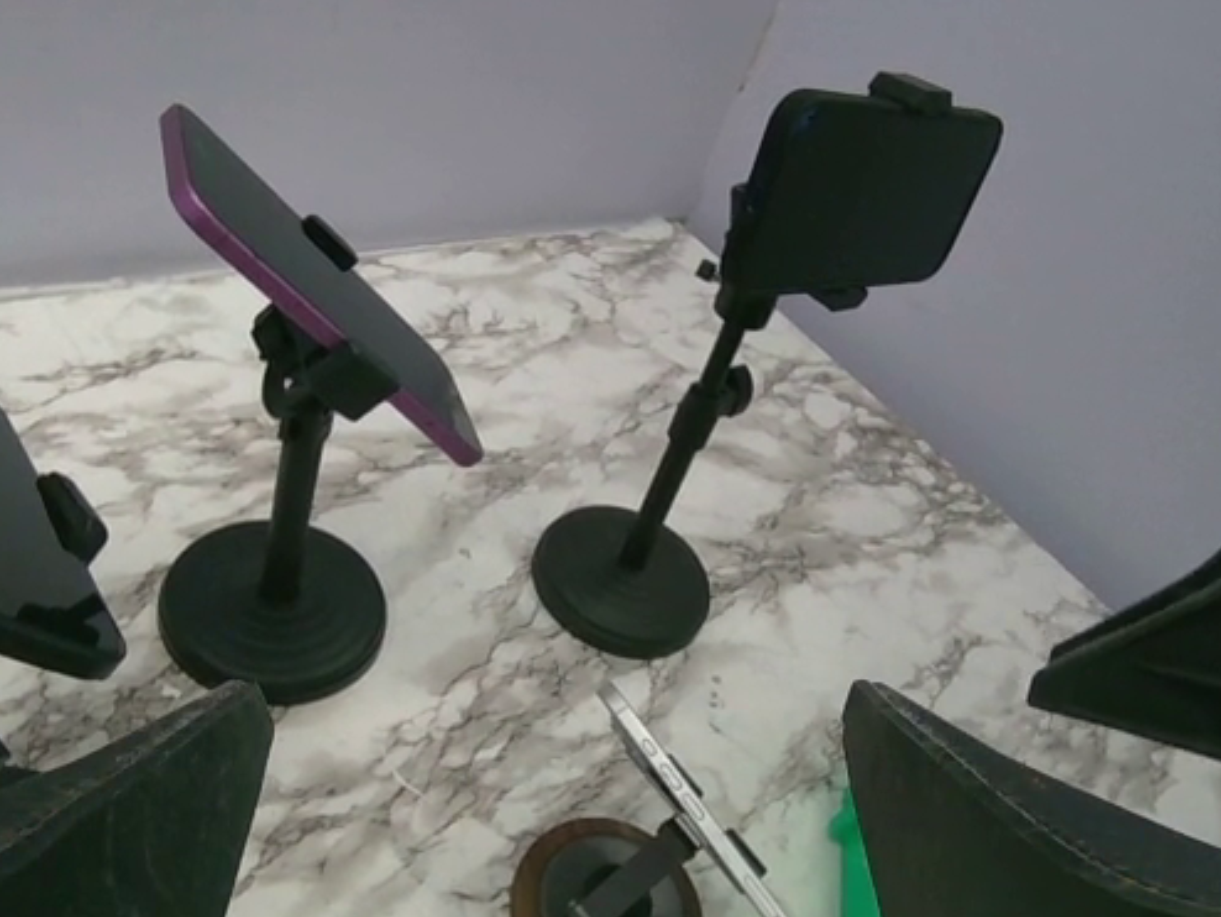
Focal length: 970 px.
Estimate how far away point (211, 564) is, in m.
0.49
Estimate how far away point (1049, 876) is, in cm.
8.2
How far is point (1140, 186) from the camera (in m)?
0.69
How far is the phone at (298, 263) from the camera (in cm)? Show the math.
True size: about 14.6 cm
Edges: (160, 140), (471, 419)
Size in the image = sqrt((471 - 160)^2 + (419 - 140)^2) = 418 px
Distance from the camera = focal length * true size / size in the image = 970 * 14.6 / 418 = 33.9 cm
